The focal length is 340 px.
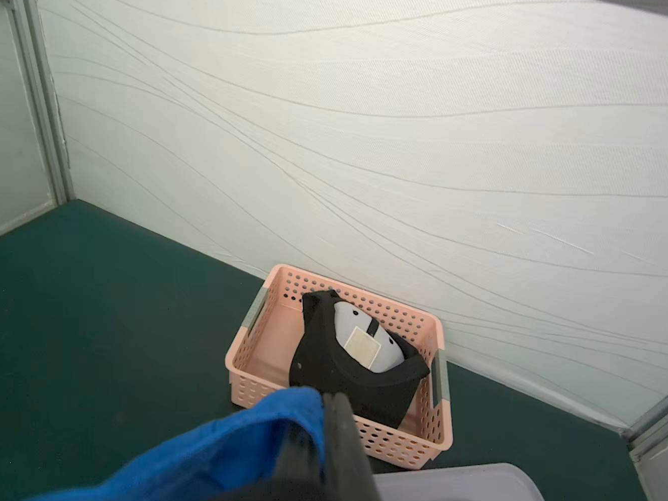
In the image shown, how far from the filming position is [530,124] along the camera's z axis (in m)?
0.450

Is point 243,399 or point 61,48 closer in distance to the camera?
point 243,399

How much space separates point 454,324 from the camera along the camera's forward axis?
2.085ft

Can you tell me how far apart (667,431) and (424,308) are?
0.409 metres

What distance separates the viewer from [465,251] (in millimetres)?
564

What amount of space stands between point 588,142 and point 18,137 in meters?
0.926

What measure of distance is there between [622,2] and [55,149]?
0.927 meters

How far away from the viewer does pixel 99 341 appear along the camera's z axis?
0.506 meters

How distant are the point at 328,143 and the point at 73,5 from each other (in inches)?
19.37

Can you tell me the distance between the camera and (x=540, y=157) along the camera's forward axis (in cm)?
46.7

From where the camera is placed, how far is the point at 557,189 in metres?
0.482

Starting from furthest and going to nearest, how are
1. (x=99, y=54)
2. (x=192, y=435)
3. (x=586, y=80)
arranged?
1. (x=99, y=54)
2. (x=586, y=80)
3. (x=192, y=435)

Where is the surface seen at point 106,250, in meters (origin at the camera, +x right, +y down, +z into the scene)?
(-0.449, -0.002, 0.645)

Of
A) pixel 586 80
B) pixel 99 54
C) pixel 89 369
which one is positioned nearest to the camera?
pixel 586 80

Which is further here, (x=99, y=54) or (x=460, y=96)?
(x=99, y=54)

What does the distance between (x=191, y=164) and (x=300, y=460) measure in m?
0.645

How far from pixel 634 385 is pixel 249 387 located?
604 mm

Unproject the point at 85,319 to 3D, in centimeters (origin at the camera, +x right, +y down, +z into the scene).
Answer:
(-39.5, 10.1, 52.5)

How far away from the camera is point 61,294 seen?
548 mm

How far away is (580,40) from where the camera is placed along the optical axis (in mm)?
390

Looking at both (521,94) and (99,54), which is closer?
(521,94)

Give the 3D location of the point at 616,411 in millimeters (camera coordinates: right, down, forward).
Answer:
(473, 249, 618)

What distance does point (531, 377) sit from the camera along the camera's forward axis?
0.638m
